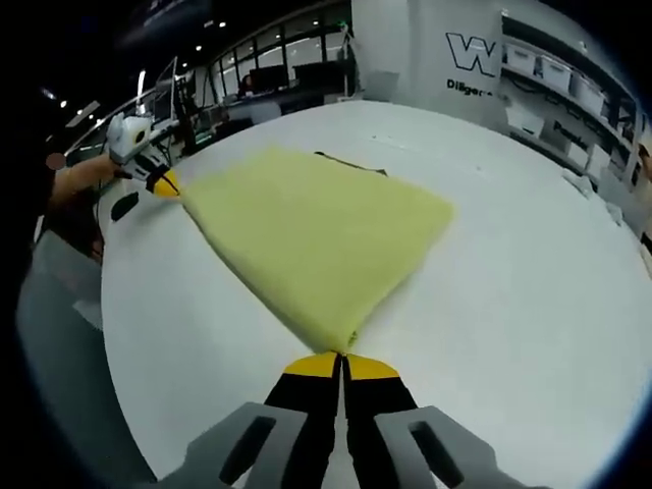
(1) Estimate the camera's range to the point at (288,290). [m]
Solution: 0.159 meters
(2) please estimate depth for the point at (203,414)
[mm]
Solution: 97 millimeters
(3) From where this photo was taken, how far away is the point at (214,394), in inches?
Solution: 4.3 inches
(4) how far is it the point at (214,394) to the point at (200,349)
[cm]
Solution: 3.9 centimeters
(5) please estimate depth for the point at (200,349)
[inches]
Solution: 5.2 inches
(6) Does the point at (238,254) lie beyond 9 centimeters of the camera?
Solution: yes
